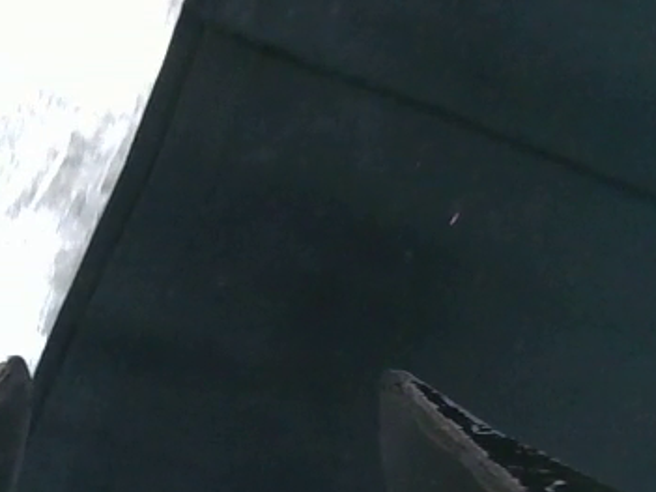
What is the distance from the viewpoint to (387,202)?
0.769ft

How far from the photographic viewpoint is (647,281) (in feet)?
0.851

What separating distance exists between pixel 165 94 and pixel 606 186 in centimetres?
14.4

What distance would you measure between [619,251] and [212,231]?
135 millimetres

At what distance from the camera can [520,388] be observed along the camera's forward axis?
0.255 m

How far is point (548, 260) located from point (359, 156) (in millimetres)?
73

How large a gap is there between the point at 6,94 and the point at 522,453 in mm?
172

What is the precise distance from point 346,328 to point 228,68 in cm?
8.9

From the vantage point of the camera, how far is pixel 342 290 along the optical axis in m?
0.235

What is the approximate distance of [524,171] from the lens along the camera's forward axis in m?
0.243

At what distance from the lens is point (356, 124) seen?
0.228 metres

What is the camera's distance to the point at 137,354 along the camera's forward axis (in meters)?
0.223

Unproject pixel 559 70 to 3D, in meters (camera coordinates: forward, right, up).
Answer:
(0.240, 0.070, 0.054)

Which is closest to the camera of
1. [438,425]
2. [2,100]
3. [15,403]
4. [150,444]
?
[438,425]

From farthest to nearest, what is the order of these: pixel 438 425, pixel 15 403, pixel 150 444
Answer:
pixel 150 444, pixel 15 403, pixel 438 425

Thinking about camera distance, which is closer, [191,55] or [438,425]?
[438,425]

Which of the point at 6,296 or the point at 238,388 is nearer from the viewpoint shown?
the point at 6,296

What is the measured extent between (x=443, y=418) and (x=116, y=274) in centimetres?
13.3

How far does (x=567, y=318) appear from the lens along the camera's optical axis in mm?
255

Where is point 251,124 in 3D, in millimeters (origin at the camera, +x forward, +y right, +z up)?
(221, -23, 36)

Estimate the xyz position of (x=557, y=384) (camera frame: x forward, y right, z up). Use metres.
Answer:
(0.258, 0.078, -0.048)

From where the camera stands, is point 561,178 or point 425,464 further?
point 561,178

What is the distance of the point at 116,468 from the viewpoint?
22.7 centimetres
